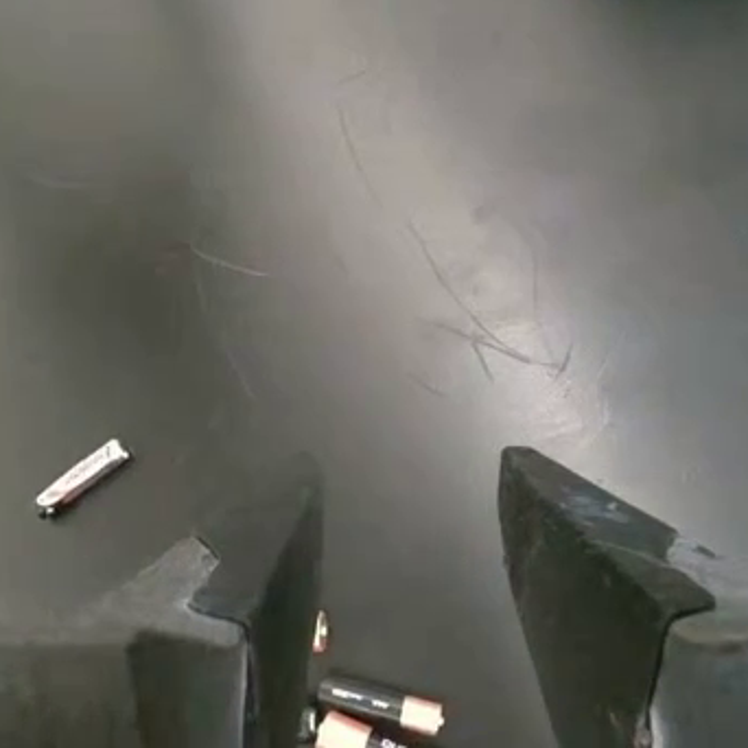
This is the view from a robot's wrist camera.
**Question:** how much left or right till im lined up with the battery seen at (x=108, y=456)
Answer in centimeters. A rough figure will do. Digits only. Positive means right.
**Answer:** -11

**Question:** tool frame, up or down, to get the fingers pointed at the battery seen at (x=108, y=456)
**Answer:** down

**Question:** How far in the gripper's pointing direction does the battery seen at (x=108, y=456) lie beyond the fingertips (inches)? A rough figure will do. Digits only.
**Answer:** 7

